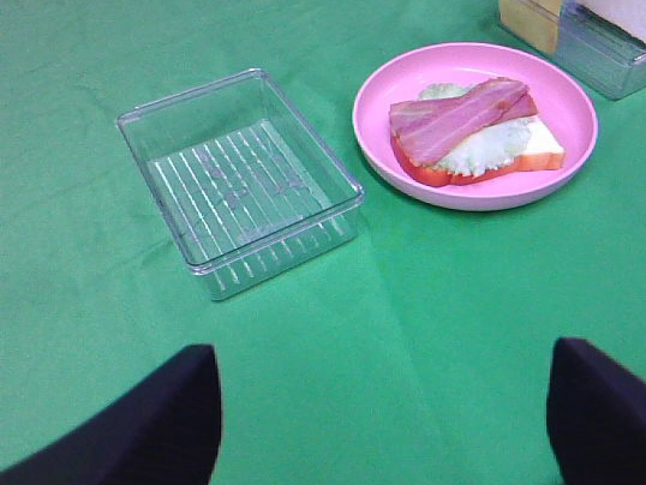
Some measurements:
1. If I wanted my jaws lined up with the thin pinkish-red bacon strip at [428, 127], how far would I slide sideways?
Right: 4.5 centimeters.
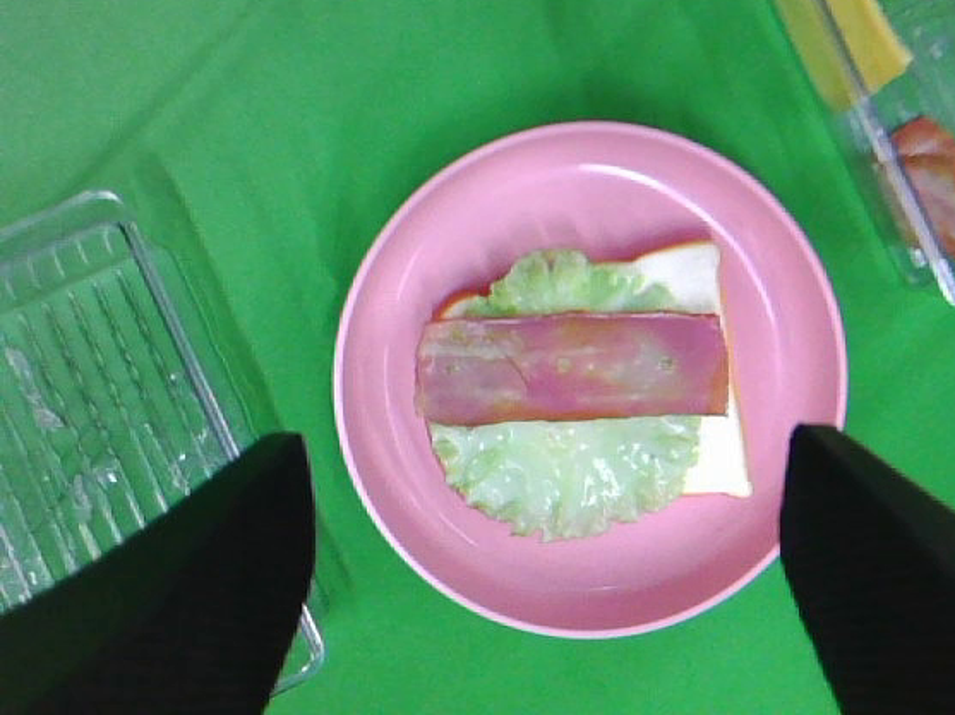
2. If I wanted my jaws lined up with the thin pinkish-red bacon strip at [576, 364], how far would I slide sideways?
Right: 1.6 centimeters.
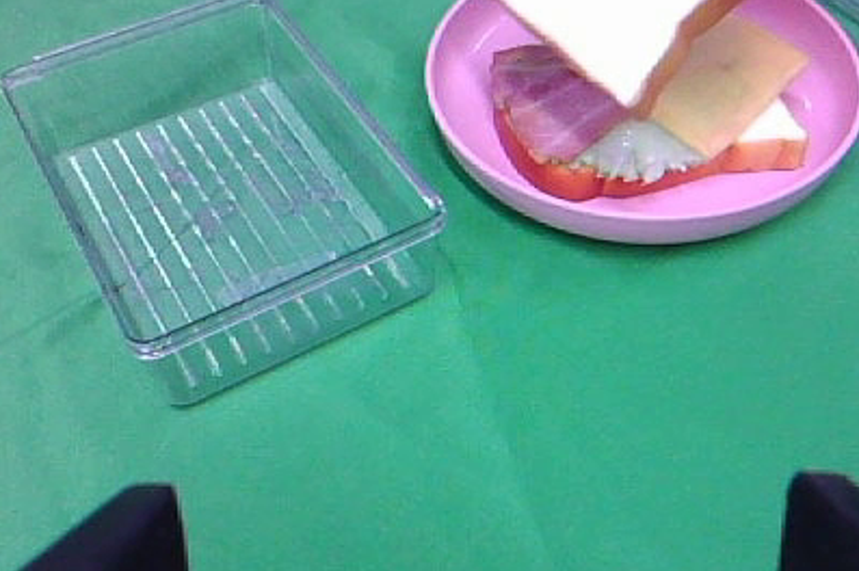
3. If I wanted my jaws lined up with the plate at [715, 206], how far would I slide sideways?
Right: 11.4 centimeters.
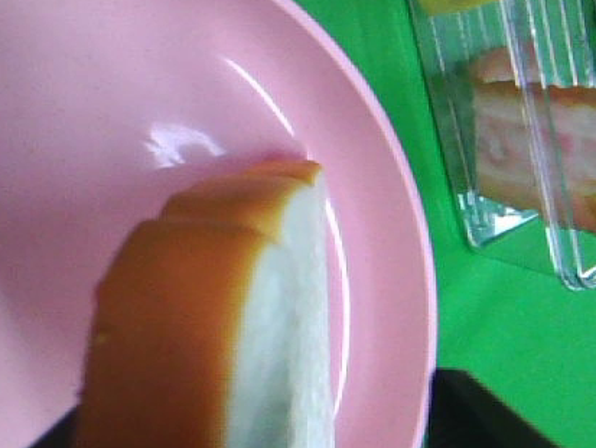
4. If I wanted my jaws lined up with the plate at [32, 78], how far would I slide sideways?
Left: 5.7 centimeters.
